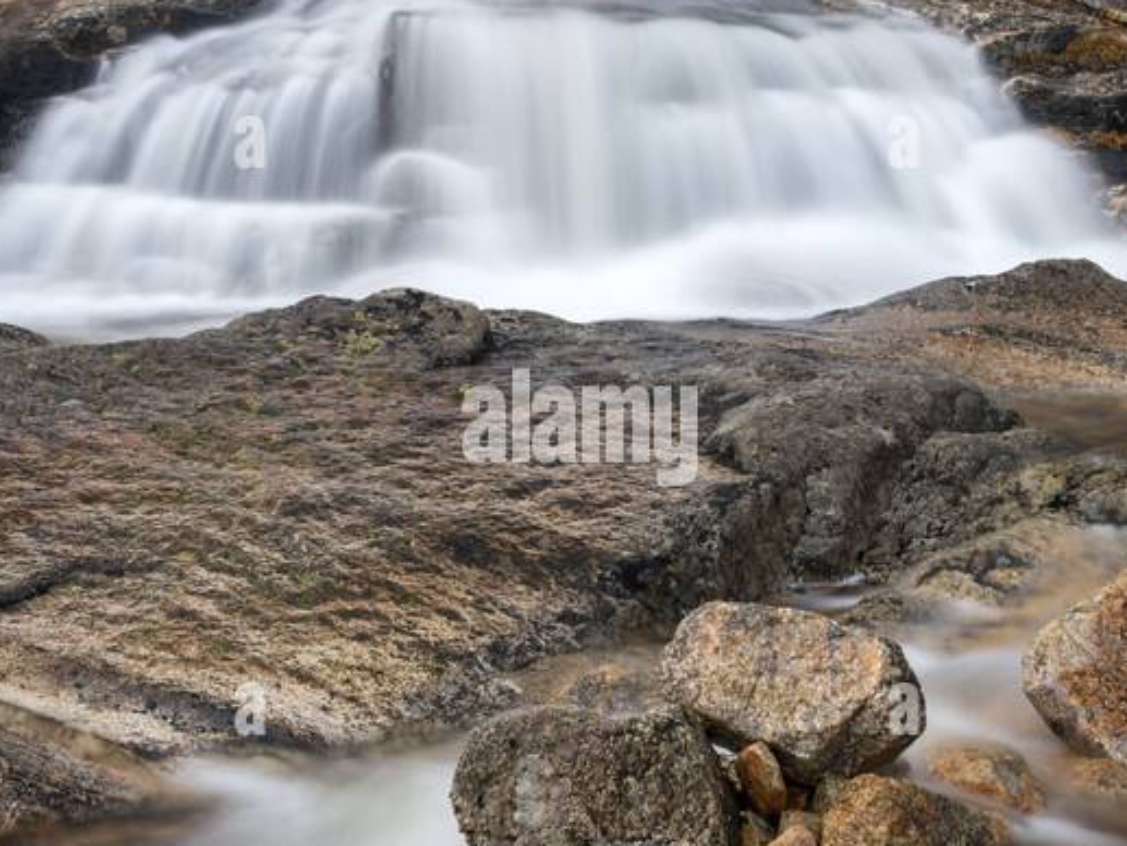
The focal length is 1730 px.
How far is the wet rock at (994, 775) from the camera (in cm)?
454.7
